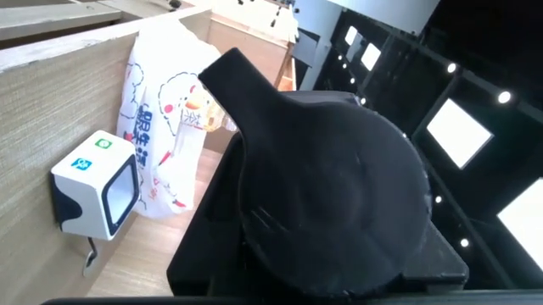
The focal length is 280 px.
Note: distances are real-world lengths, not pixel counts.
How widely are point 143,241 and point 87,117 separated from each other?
394 millimetres

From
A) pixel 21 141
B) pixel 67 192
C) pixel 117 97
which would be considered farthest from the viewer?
pixel 117 97

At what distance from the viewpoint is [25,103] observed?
244 mm

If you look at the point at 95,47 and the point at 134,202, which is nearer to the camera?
the point at 95,47

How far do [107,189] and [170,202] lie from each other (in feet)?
0.62

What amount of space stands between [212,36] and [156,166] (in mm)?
553

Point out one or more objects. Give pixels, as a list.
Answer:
- dark packet (327, 199)

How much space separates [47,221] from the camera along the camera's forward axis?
349 mm

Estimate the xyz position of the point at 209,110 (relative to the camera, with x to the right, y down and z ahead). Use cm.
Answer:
(-10.7, -7.2, 49.1)

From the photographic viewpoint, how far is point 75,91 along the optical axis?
31.0 cm

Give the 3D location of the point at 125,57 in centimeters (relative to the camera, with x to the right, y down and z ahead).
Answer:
(-20.0, -13.1, 38.5)

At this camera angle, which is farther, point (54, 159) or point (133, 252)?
point (133, 252)

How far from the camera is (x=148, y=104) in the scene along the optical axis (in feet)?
1.31

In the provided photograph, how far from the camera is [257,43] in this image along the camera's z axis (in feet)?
2.81

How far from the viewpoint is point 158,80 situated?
0.39 m

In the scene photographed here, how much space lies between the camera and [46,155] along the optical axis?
298 millimetres

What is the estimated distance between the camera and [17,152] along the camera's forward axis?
256mm

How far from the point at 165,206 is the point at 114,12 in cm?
36.9
